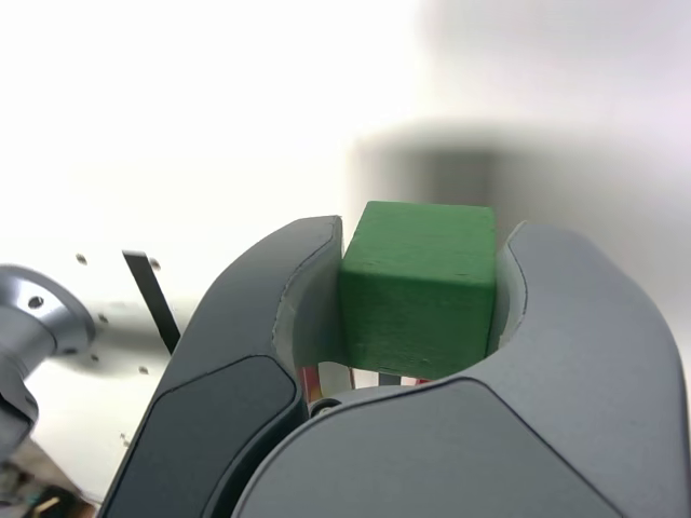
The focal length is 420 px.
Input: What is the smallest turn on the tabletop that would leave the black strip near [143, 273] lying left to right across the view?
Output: 85 deg
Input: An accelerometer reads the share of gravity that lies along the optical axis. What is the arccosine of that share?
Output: 39 deg
